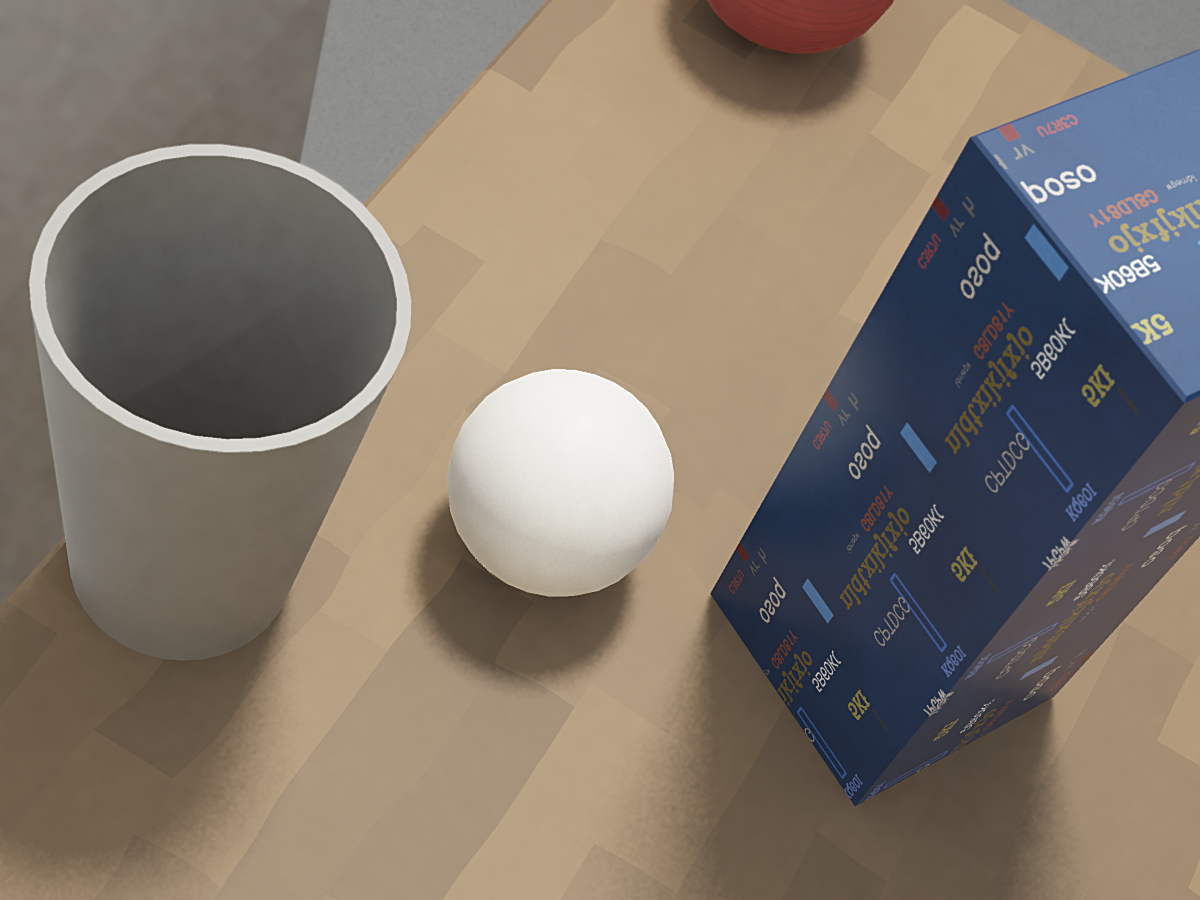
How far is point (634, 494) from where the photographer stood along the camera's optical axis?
535mm

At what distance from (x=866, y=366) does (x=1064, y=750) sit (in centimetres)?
15.1

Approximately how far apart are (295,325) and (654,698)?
134mm

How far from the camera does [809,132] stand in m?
0.680

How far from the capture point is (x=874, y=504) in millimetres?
503

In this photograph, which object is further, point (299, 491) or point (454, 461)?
point (454, 461)

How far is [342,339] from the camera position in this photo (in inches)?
19.71

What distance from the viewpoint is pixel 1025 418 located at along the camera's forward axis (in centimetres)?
44.7

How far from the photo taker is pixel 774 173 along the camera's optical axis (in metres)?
0.668

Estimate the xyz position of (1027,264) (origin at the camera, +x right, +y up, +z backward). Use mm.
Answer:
(82, 36, -429)

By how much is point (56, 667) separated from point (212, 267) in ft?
0.345

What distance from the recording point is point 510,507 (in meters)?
0.531

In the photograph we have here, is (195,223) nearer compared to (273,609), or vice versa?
(195,223)

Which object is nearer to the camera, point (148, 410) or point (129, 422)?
point (129, 422)

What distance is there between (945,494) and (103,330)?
191 mm

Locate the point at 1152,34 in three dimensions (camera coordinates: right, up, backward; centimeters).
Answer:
(42.6, 32.0, -171.7)

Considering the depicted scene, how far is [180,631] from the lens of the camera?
522 millimetres
